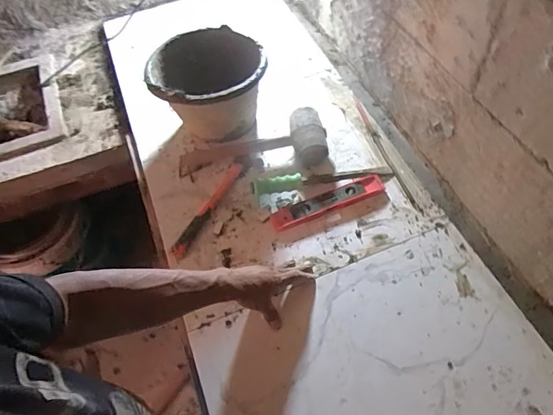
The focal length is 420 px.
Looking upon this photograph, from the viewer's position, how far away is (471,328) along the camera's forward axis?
63.7cm

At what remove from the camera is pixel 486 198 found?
68.3cm

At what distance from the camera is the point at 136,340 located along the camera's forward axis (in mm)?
1415

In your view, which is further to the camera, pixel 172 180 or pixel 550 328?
pixel 172 180

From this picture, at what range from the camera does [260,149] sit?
0.865m

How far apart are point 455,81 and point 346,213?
0.292 m

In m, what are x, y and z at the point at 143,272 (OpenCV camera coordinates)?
(-0.158, 0.078, 0.519)

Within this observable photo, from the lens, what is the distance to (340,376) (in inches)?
24.39

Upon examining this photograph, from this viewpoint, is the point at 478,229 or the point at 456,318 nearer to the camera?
the point at 456,318

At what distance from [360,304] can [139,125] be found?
855 millimetres

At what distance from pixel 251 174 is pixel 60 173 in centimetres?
46.8

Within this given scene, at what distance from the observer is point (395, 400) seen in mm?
588

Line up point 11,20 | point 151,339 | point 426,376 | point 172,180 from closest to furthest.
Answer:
1. point 426,376
2. point 172,180
3. point 11,20
4. point 151,339

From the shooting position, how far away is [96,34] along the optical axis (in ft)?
4.102

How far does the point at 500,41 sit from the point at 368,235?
1.215 ft

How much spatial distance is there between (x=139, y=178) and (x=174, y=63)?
0.249m

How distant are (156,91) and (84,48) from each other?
0.520 metres

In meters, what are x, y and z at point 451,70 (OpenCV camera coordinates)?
(0.282, -0.221, 0.659)

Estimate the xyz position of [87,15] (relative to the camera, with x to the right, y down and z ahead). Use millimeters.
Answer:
(-532, -545, 1249)

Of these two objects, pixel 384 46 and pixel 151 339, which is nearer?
pixel 384 46

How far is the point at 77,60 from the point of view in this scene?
1.158 metres

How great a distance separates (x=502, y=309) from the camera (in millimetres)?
646

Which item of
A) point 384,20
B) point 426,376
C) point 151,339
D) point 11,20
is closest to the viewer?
point 426,376
